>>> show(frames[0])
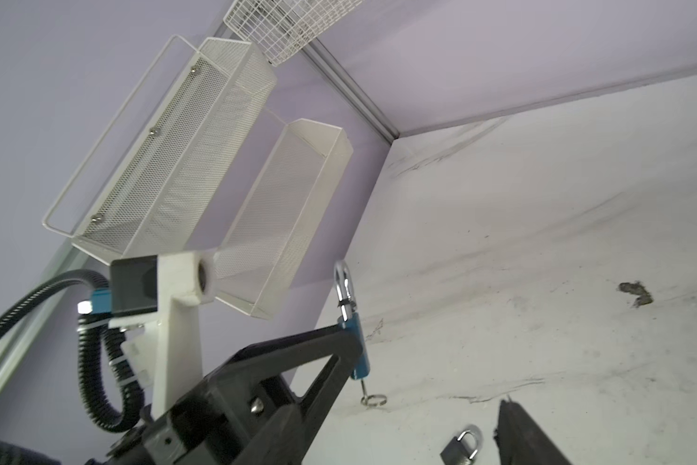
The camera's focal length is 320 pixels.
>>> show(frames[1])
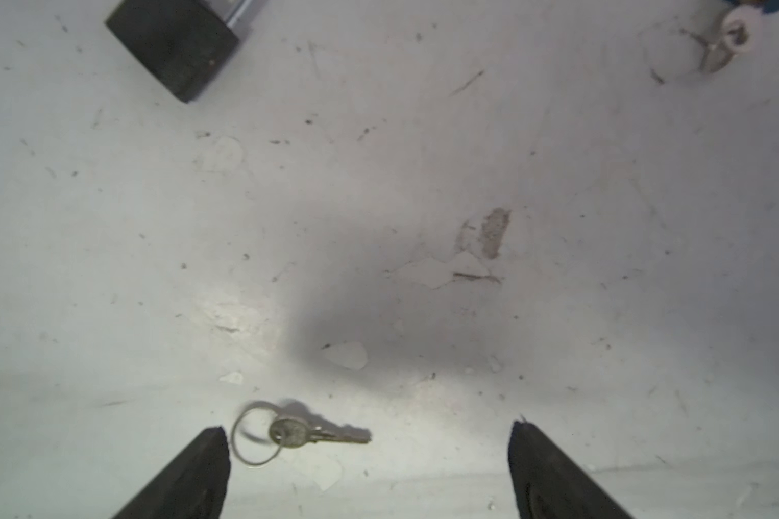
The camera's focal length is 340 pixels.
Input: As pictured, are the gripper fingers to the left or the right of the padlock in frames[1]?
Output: Right.
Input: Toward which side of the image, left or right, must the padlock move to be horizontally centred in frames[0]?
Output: Left.
